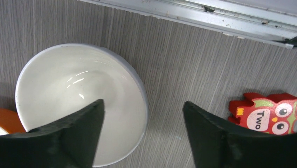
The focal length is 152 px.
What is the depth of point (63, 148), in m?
0.077
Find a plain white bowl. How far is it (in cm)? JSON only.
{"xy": [80, 101], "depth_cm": 18.1}
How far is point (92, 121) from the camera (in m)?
0.118
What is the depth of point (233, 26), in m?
0.171
